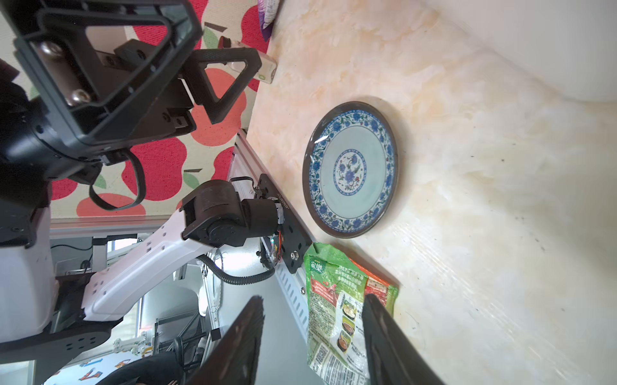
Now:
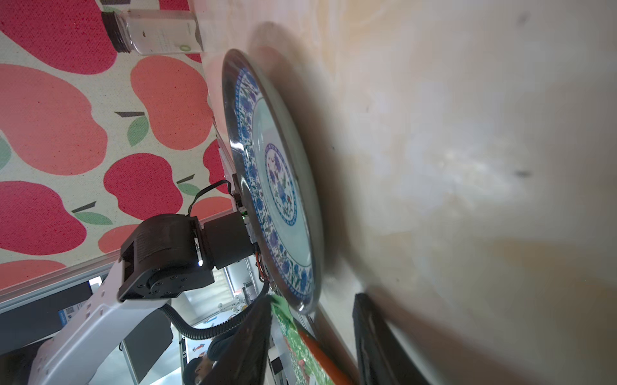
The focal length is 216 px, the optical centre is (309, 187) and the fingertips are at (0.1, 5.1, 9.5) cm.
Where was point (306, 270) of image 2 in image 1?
[360, 218]
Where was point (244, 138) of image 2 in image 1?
[320, 144]
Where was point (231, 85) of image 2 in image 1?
[335, 115]
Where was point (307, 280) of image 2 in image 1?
[361, 222]
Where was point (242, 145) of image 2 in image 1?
[315, 148]
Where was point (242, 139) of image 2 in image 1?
[318, 145]
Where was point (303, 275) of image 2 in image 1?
[356, 222]
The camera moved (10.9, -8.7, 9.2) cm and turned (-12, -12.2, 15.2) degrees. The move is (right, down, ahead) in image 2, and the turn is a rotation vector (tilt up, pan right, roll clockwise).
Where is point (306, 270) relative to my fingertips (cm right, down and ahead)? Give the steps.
Same point in image 1: (360, 218)
Lens distortion: small
Corrected for the turn = (360, 218) rotated by (12, 12.2, -15.2) degrees = (412, 152)
Disparity in y = 152 - 270 = -118 px
Pixels from centre = 152 - 187 = -35 px
Depth = (focal length * move down - pixels from centre * move ahead) / disparity = (216 * (-8.7) - (-35) * 9.2) / (-118) = (-1879.2 - (-322)) / (-118) = -1557.2 / (-118) = 13.2 cm
Right of the camera ≈ -0.2 cm
Down from the camera ≈ 4.8 cm
From the fingertips = (right, down, depth) - fingertips = (-0.2, 4.8, 13.2) - (0.1, 5.1, 9.5) = (-0.3, -0.3, 3.7) cm
Between the fingers? no
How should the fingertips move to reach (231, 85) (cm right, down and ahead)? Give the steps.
Same point in image 1: (335, 115)
Lens distortion: small
Corrected for the turn = (335, 115) rotated by (12, 12.2, -15.2) degrees = (359, 44)
Disparity in x = 359 - 231 = 128 px
Pixels from centre = 359 - 309 = 50 px
Depth = (focal length * move right - pixels from centre * move ahead) / disparity = (216 * 10.9 - 50 * 9.2) / 128 = (2354.4 - 460) / 128 = 1894.4 / 128 = 14.8 cm
Right of the camera ≈ -5.4 cm
Down from the camera ≈ -6.5 cm
From the fingertips = (right, down, depth) - fingertips = (-5.4, -6.5, 14.8) - (0.1, 5.1, 9.5) = (-5.5, -11.6, 5.3) cm
Between the fingers? no
